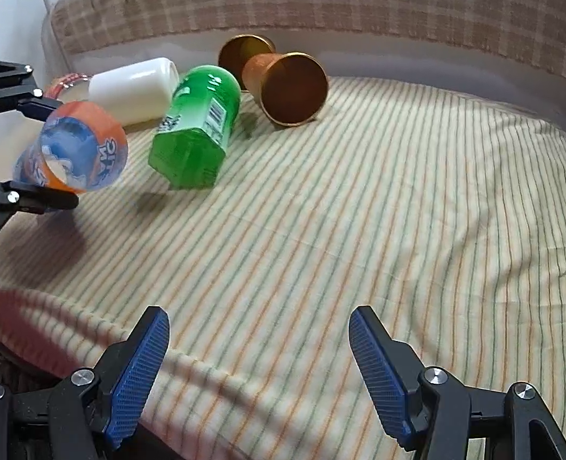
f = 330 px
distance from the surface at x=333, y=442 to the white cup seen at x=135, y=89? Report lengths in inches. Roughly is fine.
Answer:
14 inches.
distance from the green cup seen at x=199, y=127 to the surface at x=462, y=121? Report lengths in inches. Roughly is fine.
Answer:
10 inches.
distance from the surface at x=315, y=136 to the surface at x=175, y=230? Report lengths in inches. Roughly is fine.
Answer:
6 inches.
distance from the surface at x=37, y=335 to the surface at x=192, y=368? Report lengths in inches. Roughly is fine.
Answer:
5 inches.
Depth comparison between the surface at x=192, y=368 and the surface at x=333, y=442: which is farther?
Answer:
The surface at x=192, y=368.
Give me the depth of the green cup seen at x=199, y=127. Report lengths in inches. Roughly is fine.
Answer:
8 inches.
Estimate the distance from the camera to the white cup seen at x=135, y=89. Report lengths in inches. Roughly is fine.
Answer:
12 inches.
